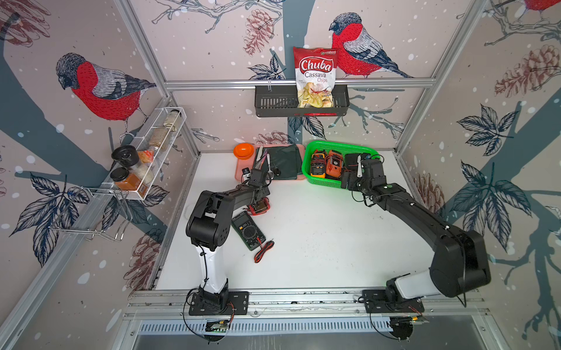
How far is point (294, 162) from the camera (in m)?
1.169
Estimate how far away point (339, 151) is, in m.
1.153
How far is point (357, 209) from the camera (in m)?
0.991
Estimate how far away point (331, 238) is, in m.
0.902
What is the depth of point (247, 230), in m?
0.899
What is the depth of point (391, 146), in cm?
126.1
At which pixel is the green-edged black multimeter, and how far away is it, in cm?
(250, 234), 88.4 cm
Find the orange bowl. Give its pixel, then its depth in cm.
(242, 151), 117.2 cm
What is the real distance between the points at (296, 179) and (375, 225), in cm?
42.0
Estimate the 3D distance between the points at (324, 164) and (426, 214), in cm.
57.9
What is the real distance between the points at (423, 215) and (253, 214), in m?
0.649
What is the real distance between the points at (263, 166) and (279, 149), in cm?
15.5
